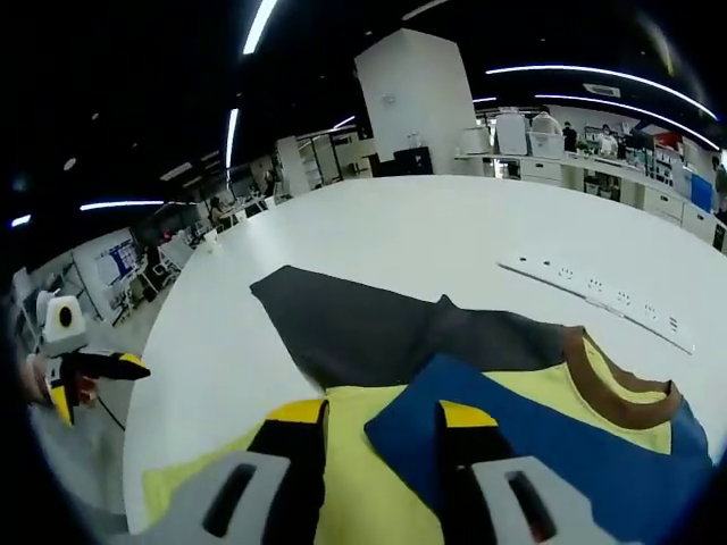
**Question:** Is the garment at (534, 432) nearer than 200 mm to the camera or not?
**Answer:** yes

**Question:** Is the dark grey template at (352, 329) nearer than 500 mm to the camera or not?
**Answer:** yes

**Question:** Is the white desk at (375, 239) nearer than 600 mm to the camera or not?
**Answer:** yes

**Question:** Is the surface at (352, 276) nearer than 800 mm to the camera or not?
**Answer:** yes

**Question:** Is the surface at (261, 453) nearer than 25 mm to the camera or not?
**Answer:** no

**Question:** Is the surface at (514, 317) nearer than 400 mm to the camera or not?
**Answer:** yes

